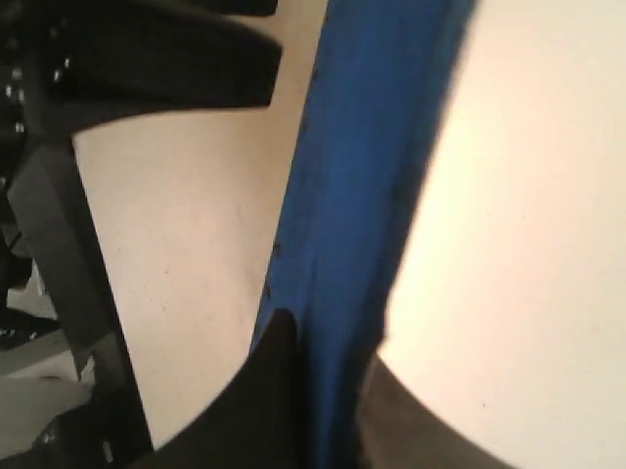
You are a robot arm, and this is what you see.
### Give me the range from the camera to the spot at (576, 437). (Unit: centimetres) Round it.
15 centimetres.

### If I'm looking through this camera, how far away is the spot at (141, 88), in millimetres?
The spot at (141, 88) sits about 158 millimetres away.

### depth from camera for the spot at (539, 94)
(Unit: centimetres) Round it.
Roughly 15 centimetres from the viewpoint.

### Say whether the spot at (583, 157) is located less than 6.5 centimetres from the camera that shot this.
no

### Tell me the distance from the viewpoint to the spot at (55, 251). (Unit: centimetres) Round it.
Close to 49 centimetres.

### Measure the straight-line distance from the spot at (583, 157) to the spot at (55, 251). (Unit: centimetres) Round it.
Just about 48 centimetres.

